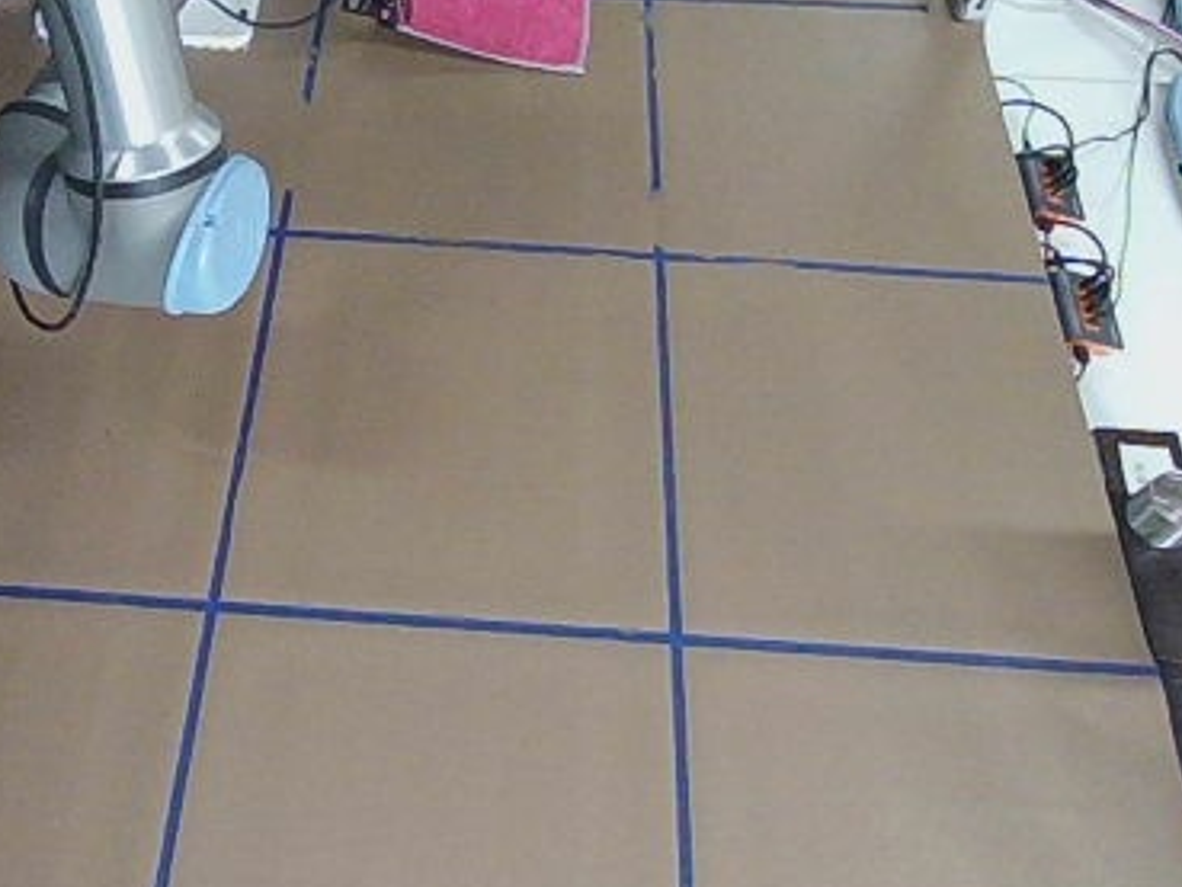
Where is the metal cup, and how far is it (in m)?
(1167, 510), 1.080 m
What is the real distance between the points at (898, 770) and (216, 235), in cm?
68.4
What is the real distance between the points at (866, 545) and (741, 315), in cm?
25.4
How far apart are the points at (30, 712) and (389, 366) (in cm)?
43.7
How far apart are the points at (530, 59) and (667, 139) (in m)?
0.192
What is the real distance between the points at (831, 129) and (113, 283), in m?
0.859
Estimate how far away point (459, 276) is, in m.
1.222
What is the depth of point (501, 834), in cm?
91.8
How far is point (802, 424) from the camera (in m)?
1.127
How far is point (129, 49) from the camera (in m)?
0.777
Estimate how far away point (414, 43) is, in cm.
140.9
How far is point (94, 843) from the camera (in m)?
0.915
